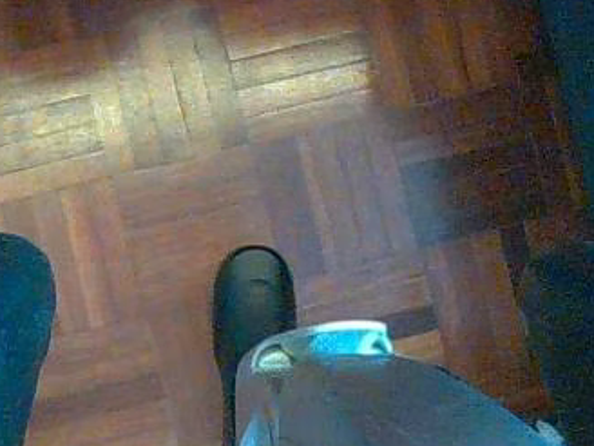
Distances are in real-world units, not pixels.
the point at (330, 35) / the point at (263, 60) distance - 6.2 cm
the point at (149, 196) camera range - 62.3 cm
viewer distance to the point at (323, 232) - 63.8 cm
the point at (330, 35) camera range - 63.8 cm
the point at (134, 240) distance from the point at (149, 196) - 3.9 cm
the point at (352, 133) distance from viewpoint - 64.1 cm
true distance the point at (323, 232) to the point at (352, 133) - 9.0 cm
